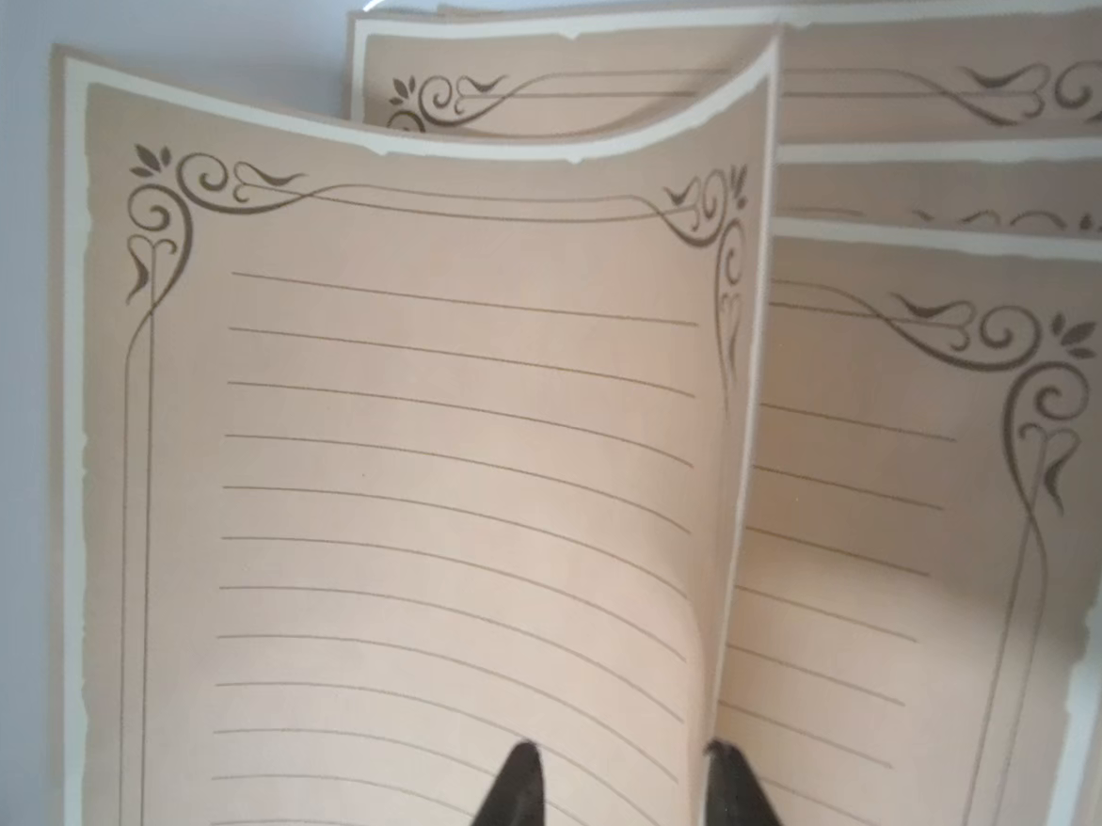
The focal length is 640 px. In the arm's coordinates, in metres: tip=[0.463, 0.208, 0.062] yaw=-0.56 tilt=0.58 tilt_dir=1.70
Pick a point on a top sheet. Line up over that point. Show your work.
Top sheet: at (421, 476)
Going straight down, the gripper lands at: (701, 661)
Error right in the image ≈ -0.071 m
Error up in the image ≈ 0.034 m
Image right, in the arm's axes = (cos(yaw), sin(yaw)) = (cos(-0.56), sin(-0.56)) = (0.847, -0.531)
Image up, in the arm's axes = (-sin(yaw), cos(yaw)) = (0.531, 0.847)
Move = error right × image right + error up × image up = -0.071 × (0.847, -0.531) + 0.034 × (0.531, 0.847) = (-0.042, 0.066) m
Goal = tip + move = (0.463, 0.208) + (-0.042, 0.066) = (0.421, 0.274) m
Distance to move = √((-0.042)² + 0.066²) = 0.078 m
Lined up before the move (within 0.02 m)? 0.078 ≥ 0.02, so no
